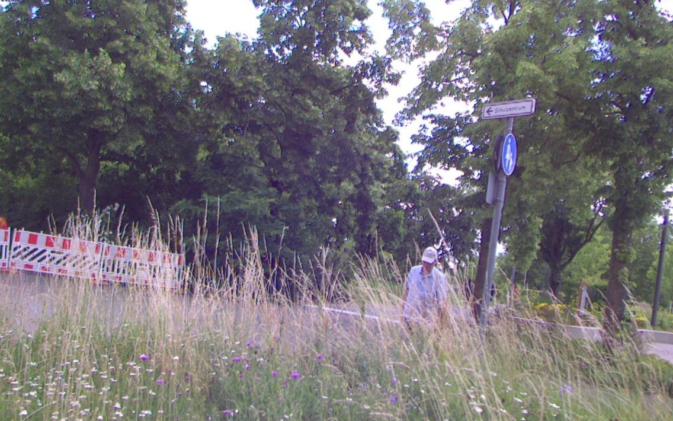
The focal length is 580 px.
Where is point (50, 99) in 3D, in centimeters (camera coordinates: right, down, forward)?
(-747, -275, 1528)

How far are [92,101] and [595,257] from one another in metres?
39.8

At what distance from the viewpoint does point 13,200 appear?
63.9 ft

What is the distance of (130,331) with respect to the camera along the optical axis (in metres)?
8.75

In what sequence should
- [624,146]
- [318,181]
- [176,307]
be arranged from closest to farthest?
1. [176,307]
2. [624,146]
3. [318,181]

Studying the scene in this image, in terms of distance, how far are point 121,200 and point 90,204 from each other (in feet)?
8.15

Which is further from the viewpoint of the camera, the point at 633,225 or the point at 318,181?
the point at 318,181

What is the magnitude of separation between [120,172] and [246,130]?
6964 millimetres

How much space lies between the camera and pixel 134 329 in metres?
8.98

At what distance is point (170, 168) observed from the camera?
16.6 meters

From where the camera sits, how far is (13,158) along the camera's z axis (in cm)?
1968

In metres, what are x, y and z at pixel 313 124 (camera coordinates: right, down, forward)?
(-0.70, -2.45, 17.65)

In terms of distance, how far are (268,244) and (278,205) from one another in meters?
1.52

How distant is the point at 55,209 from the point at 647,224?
15.9 metres

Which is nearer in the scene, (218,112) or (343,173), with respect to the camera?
(218,112)

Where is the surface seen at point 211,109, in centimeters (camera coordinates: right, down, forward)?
(-347, -267, 1636)

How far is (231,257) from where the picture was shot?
16.2 metres

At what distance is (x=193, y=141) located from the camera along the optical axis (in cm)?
1717

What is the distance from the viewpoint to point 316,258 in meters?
19.5

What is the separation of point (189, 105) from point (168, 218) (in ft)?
10.9

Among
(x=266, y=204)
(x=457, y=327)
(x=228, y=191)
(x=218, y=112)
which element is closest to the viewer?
(x=457, y=327)

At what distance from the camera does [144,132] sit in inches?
656
